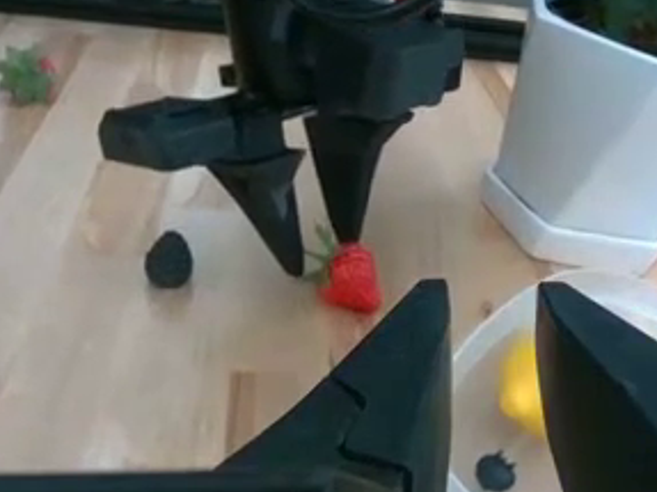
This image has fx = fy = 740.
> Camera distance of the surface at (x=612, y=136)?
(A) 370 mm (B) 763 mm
A
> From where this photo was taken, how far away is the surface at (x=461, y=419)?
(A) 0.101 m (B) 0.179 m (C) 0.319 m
C
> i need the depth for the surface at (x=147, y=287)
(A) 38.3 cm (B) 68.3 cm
A
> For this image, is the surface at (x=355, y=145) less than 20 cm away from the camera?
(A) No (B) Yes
A
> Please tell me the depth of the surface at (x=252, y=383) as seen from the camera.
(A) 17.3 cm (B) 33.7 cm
B
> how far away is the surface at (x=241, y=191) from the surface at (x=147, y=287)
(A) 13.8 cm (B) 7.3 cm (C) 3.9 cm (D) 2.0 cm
B
